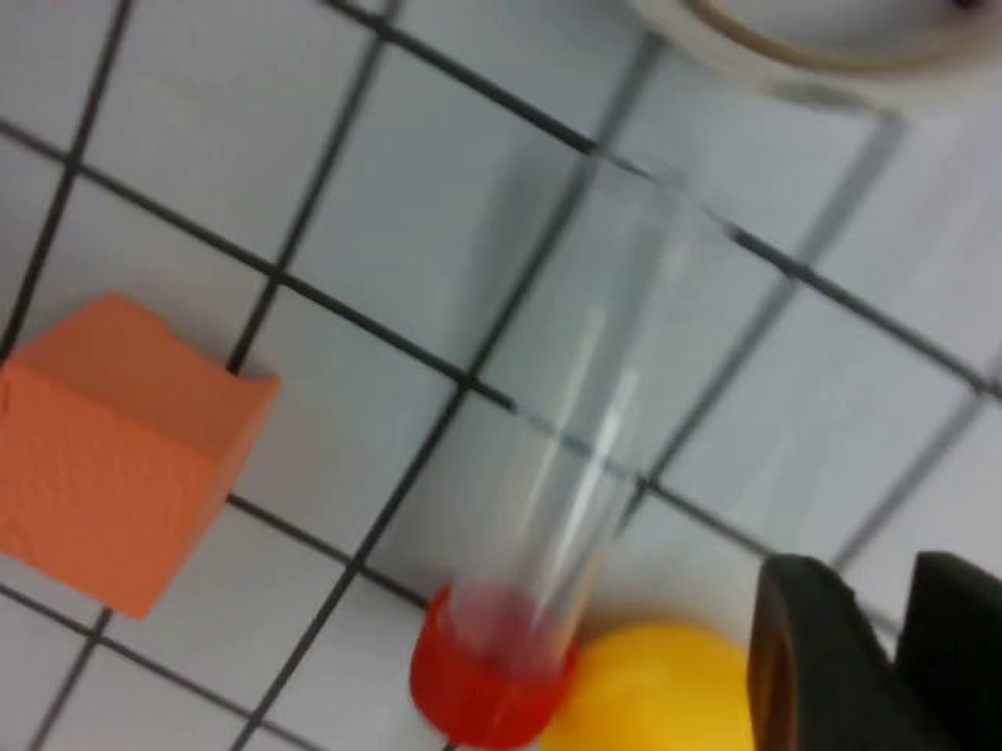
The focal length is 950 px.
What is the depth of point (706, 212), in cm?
16.6
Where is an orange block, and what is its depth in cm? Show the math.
Location: (127, 431)
Endpoints: (42, 569), (168, 330)
Size in the image = √((168 − 42)² + (569 − 330)²) = 270 px
Physical size ≈ 4.8 cm
Depth = focal length × physical size ÷ size in the image = 950 × 4.8 ÷ 270 = 16.9 cm
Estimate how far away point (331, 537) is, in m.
0.20
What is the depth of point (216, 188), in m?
0.17
